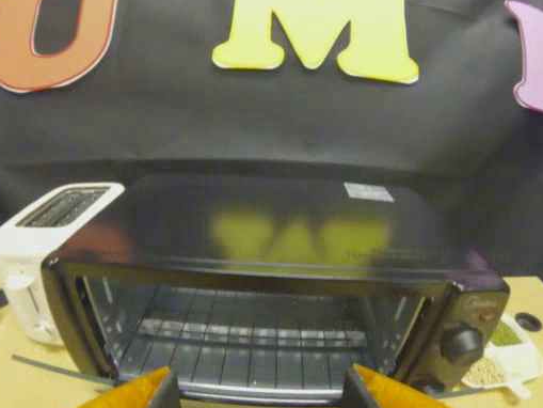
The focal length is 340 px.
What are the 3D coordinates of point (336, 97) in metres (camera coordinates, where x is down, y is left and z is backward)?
(-0.204, -0.107, -0.540)

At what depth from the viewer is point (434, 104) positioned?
540 mm

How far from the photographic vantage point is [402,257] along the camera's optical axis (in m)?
0.218

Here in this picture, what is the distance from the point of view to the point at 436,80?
1.734 ft

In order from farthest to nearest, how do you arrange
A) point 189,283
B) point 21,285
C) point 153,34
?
point 153,34
point 21,285
point 189,283

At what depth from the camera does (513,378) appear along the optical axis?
0.917 ft

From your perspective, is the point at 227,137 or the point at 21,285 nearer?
the point at 21,285

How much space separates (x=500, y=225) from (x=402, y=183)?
27.3 cm

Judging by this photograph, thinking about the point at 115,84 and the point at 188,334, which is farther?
the point at 115,84

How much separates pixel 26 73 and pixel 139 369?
0.603 m

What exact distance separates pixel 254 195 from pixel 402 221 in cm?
13.9

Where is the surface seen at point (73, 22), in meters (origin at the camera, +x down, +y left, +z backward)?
(-0.393, 0.351, -0.456)

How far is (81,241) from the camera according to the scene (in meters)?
0.216

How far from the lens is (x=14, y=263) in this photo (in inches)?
10.54

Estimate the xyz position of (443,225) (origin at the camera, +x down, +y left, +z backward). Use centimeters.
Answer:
(1.9, -15.3, -28.0)

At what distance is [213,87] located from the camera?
0.525 meters

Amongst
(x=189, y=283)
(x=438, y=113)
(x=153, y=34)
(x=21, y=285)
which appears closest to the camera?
(x=189, y=283)

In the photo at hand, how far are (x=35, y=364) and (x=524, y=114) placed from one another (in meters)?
0.925

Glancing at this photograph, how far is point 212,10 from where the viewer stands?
0.488 meters

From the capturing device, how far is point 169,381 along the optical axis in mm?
123

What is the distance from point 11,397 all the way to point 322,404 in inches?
13.15

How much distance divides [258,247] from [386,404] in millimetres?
143

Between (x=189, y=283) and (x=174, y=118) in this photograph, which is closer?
(x=189, y=283)
